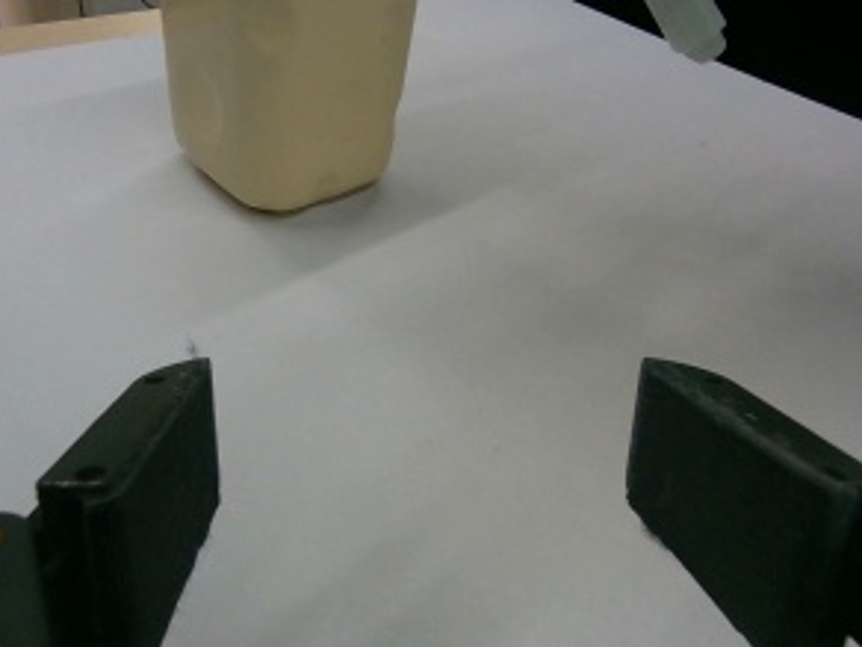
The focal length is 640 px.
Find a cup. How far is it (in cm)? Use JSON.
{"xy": [284, 90], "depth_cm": 23.7}
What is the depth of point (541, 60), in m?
0.472
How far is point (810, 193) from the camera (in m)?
0.374
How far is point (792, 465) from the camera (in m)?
0.070
